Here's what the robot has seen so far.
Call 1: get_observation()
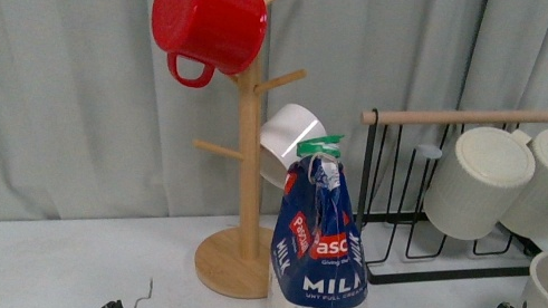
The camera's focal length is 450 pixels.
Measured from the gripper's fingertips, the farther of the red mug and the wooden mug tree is the wooden mug tree.
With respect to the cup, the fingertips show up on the left side of the frame.
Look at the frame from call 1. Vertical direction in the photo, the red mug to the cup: down.
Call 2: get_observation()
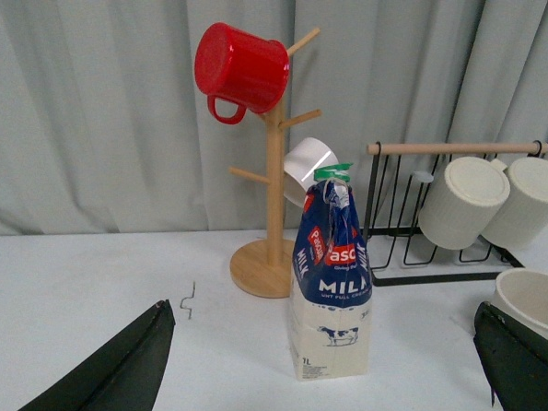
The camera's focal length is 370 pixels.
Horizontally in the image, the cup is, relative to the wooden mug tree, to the right.
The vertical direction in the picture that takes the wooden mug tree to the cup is up.
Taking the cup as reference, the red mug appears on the left side in the photo.
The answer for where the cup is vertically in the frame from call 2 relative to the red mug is down.
